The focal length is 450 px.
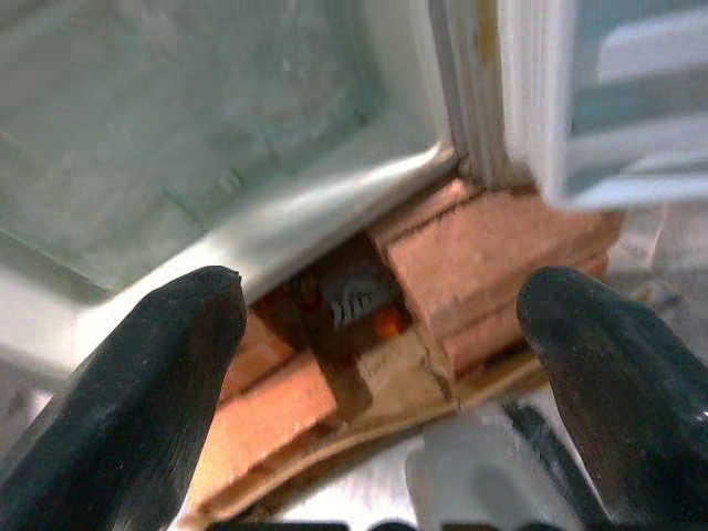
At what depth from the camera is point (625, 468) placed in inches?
2.75

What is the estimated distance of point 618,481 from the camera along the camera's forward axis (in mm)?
71

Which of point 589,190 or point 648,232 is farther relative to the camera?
point 648,232

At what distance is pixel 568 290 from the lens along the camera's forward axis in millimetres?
87

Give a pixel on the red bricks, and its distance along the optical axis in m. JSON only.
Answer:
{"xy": [465, 267], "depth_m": 0.421}

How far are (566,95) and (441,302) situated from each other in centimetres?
21.0

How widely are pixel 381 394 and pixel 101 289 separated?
1.135 feet

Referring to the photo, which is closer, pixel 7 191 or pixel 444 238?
pixel 7 191

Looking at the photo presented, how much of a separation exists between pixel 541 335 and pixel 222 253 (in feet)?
1.301

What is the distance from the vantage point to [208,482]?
518 mm

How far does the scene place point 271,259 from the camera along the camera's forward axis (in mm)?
433

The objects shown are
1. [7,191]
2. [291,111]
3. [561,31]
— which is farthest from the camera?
[291,111]

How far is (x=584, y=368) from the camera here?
7.9cm

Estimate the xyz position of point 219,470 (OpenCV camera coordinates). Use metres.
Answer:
(-0.159, 0.240, 0.522)

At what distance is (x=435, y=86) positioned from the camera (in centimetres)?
37.3

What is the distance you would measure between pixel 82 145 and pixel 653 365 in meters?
0.408

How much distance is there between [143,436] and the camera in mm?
61

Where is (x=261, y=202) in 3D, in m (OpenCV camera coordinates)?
(-0.099, -0.065, 0.468)
